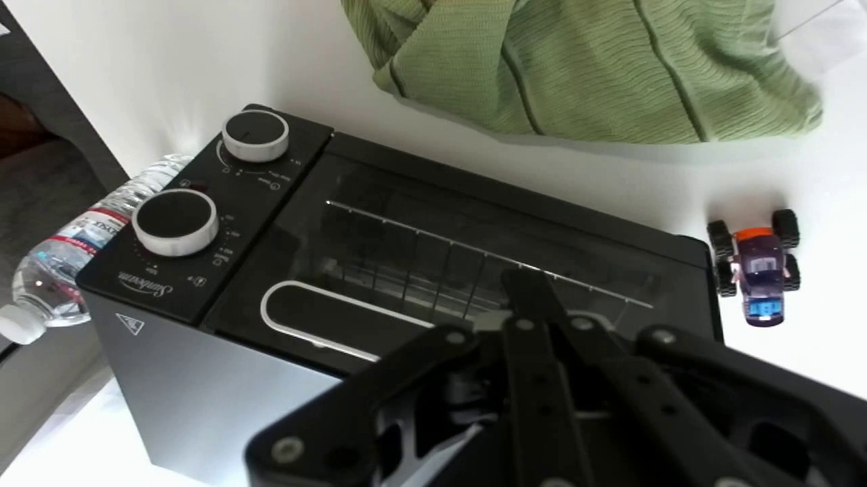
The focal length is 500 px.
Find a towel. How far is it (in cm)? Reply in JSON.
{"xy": [642, 72], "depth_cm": 29.5}
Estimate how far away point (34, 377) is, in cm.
134.9
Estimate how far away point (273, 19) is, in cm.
36.0
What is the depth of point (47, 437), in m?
1.09
